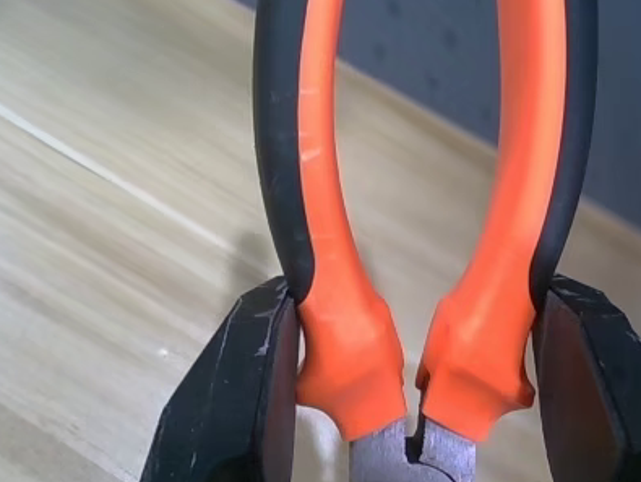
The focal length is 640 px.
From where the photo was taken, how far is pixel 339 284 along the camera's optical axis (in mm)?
111

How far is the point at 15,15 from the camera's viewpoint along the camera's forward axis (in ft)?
0.863

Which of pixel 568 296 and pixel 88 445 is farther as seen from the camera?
pixel 88 445

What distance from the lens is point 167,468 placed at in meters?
0.080

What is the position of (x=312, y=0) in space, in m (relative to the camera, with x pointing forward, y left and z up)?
(0.103, 0.001, 0.038)

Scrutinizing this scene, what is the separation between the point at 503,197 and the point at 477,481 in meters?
0.122

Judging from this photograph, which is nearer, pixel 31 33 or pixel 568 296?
pixel 568 296

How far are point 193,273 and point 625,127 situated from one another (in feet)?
0.508

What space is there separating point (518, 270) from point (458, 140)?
6.11 inches

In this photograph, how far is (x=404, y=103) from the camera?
0.852 ft

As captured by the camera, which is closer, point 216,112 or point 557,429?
point 557,429

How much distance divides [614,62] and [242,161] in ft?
0.431

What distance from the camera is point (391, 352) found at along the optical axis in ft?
0.365

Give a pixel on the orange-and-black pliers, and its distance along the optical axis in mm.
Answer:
[510,228], 109 mm

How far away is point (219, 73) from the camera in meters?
0.259

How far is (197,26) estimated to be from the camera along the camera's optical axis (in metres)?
0.269

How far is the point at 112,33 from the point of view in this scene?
0.864 feet

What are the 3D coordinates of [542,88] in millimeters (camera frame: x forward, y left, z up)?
(104, -37, 25)
